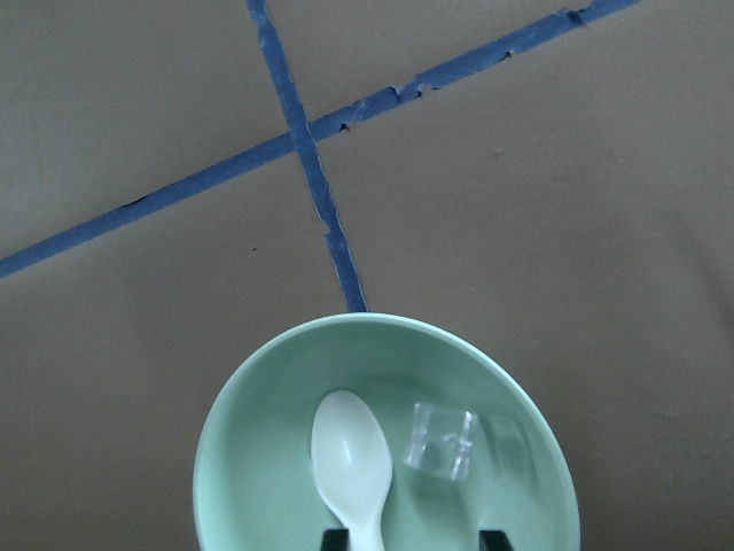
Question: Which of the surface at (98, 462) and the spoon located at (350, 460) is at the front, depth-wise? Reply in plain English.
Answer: That would be the spoon located at (350, 460).

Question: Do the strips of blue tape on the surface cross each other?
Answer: Yes, they cross.

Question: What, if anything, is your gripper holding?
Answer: My gripper doesn't appear to be holding anything.

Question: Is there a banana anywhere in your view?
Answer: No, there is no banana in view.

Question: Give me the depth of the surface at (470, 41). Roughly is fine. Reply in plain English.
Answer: Estimated at 9 inches.

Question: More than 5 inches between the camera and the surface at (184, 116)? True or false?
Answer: True

